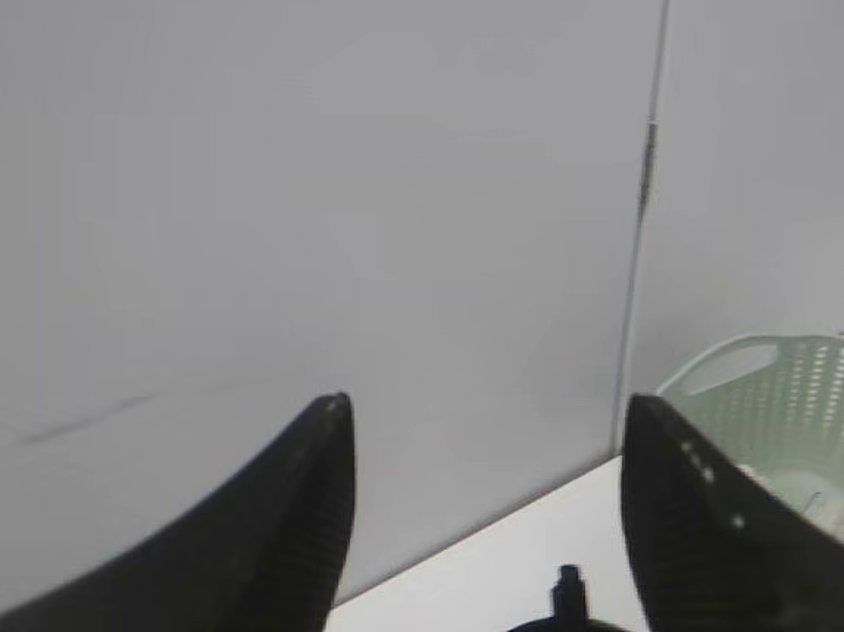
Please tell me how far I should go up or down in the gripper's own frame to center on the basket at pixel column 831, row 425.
down by 16.8 centimeters
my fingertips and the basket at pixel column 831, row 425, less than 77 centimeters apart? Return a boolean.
true
